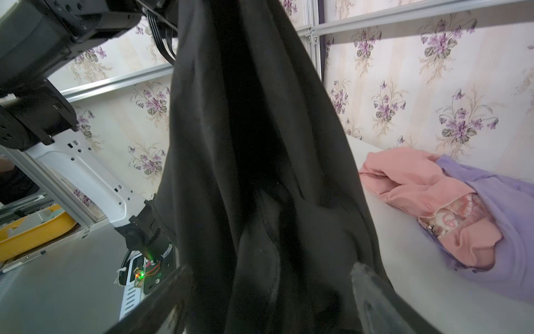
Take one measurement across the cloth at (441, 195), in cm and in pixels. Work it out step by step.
Actual span ≈ 11.3 cm
Opposite edges: (420, 223), (454, 178)
Apparent span = √((454 - 420)² + (223 - 178)²) = 56 px
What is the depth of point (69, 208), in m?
0.63
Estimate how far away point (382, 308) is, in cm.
6.8
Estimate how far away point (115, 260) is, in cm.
52.3
